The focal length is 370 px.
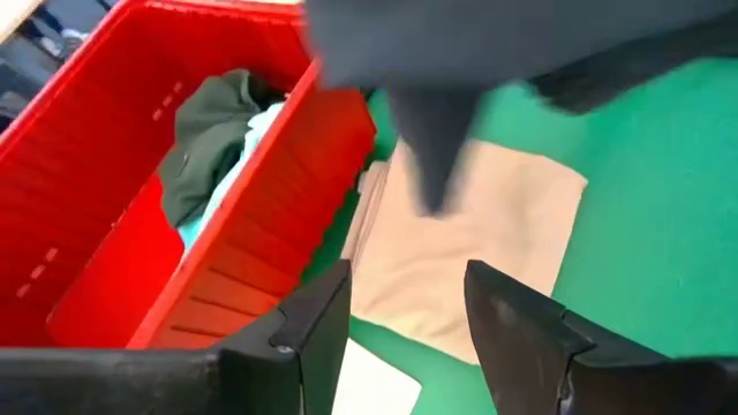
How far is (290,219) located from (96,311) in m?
0.387

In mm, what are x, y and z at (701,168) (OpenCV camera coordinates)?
(385, -50, 431)

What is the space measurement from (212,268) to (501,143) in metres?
0.407

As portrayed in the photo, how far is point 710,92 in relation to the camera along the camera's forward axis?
464 mm

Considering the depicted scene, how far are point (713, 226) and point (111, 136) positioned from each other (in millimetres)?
834

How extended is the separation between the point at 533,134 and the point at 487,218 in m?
0.149

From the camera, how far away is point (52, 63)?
220.6cm

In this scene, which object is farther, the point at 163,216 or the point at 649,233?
the point at 163,216

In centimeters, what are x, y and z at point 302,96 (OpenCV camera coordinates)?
(-7.1, -11.7, 38.0)

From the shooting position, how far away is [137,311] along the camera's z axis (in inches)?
21.86

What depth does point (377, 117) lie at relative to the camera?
0.622m

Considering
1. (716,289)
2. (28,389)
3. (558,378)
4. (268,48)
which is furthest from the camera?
(268,48)

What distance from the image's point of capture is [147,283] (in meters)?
0.573

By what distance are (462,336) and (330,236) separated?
237 mm

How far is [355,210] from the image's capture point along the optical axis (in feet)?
1.825

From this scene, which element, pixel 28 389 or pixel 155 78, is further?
pixel 155 78

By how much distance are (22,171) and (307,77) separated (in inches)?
17.80

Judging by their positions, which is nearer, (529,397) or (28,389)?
(28,389)

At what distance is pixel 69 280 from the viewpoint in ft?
1.988

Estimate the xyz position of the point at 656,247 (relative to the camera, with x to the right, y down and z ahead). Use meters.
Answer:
(0.317, 0.040, 0.412)

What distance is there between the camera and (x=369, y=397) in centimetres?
44.6

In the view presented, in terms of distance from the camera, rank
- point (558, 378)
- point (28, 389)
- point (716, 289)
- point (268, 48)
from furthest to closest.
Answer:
point (268, 48) → point (716, 289) → point (558, 378) → point (28, 389)

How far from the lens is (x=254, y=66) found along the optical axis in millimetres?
578
